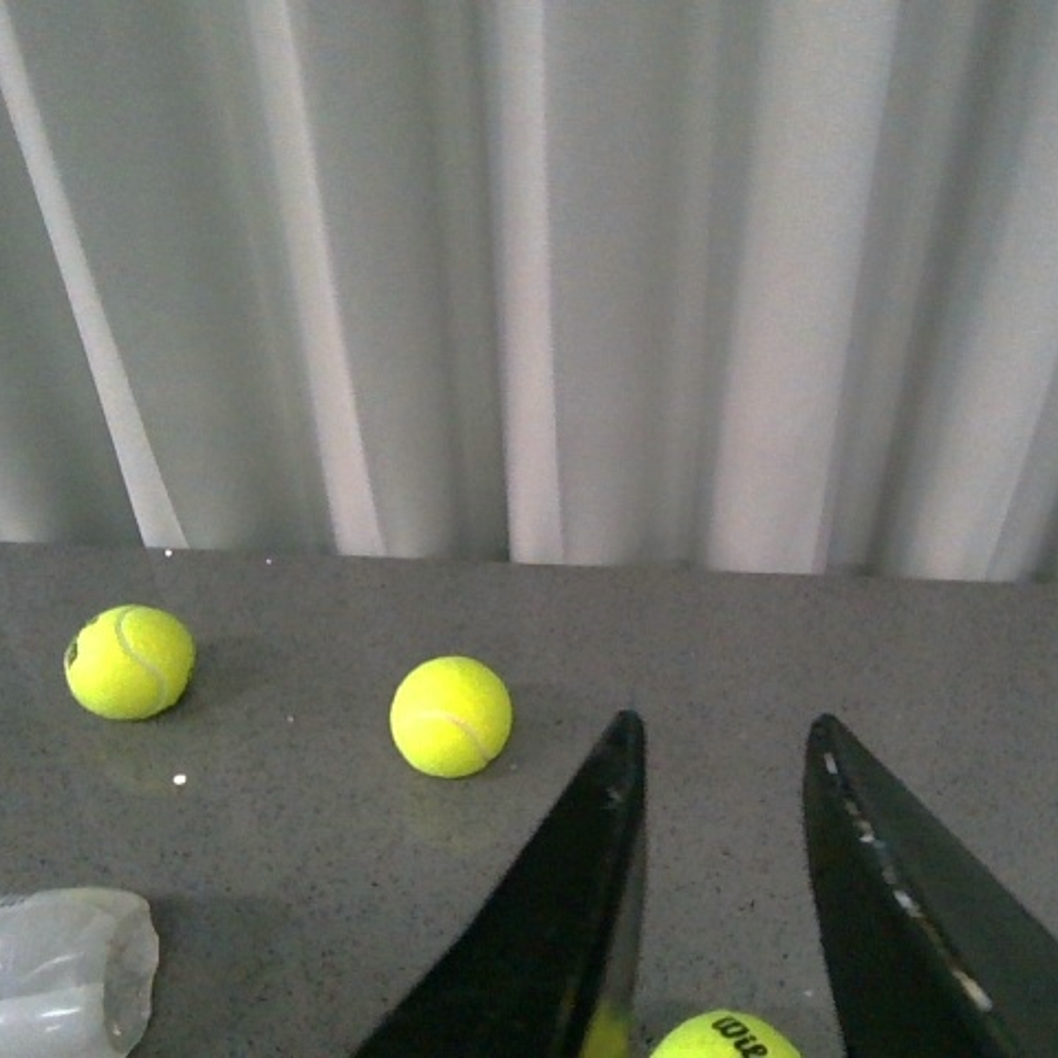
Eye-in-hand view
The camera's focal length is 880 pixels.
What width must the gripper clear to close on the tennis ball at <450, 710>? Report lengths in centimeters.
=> A gripper closing on the tennis ball at <450, 710> needs an opening of about 6.6 cm.
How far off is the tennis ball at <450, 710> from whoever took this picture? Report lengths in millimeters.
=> The estimated depth of the tennis ball at <450, 710> from the camera is 473 mm.
